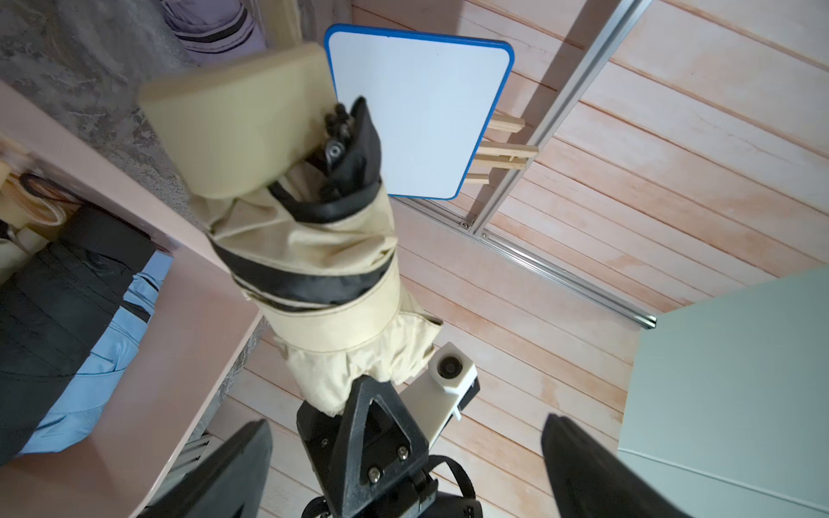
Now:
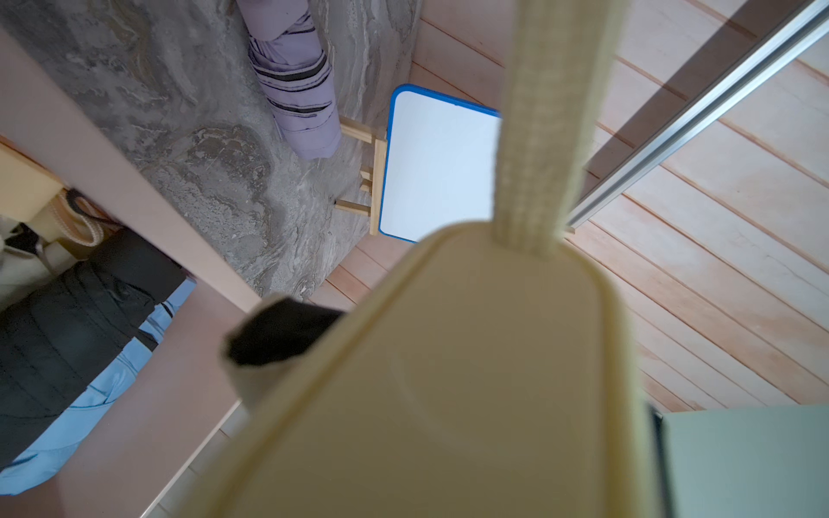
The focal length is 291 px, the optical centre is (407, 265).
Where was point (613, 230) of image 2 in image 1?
[581, 143]
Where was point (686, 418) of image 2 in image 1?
[675, 315]
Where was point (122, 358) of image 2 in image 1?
[118, 328]
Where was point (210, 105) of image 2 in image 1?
[142, 81]
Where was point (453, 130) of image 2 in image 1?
[393, 65]
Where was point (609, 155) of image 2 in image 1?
[562, 63]
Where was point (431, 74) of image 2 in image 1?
[373, 15]
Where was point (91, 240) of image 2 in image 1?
[55, 220]
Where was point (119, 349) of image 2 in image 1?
[110, 315]
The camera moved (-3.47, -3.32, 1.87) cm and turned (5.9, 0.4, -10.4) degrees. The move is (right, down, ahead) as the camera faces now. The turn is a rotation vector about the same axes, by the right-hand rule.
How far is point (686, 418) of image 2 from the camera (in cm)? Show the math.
Match in image 1: (675, 315)
Lens distortion: small, but non-square pixels can throw off triangulation
Estimated depth ≈ 71.7 cm
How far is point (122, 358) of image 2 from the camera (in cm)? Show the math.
Match in image 1: (118, 328)
Lens distortion: small
Without the rotation = (118, 328) rotated by (-5.9, -0.4, 10.4) degrees = (99, 305)
Shift in y = 305 - 358 = -53 px
Pixels from centre = 305 - 265 = 40 px
Depth = (focal length × move down - pixels from centre × move ahead) / shift = (291 × (-3.32) - 40 × 1.87) / (-53) = (-966.12 - 74.8) / (-53) = -1040.92 / (-53) = 19.6 cm
